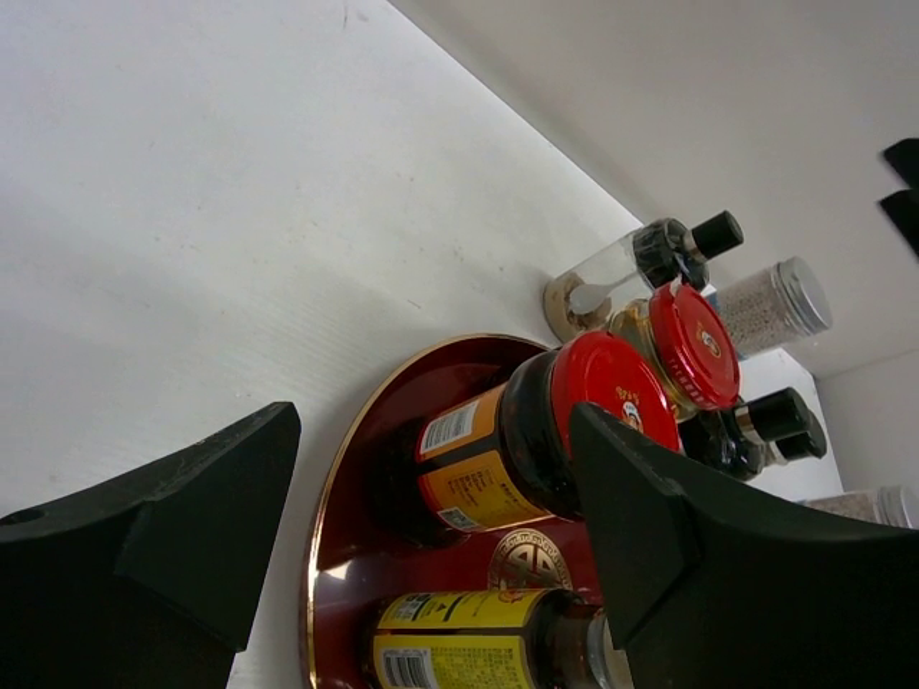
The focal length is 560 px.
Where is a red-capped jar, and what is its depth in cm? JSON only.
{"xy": [477, 467], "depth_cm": 21.9}
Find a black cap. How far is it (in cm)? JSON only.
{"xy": [720, 233], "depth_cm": 36.3}
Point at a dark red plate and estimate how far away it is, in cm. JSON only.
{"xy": [359, 566], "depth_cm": 25.7}
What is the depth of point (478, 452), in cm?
21.8
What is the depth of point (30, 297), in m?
0.219
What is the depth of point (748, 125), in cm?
54.7
